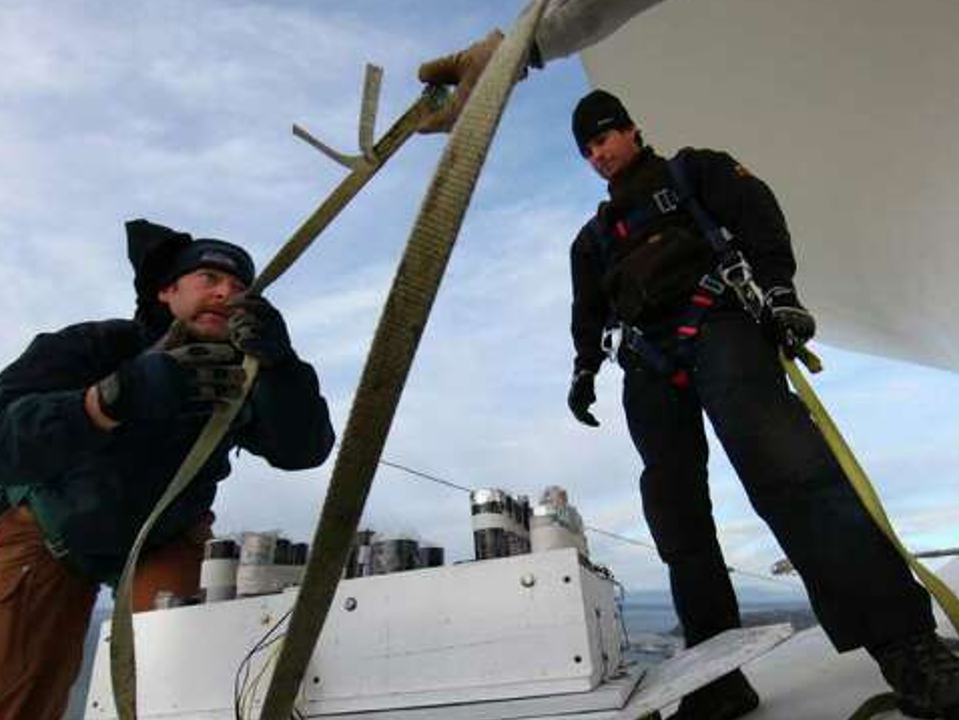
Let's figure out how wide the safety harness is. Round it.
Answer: approx. 0.4 meters
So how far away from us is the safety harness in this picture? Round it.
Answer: approx. 1.9 meters
